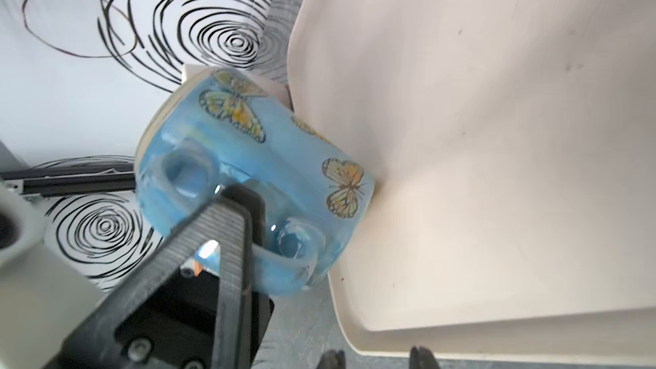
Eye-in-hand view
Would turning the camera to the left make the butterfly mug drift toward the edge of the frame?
no

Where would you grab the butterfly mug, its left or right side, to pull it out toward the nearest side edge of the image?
left

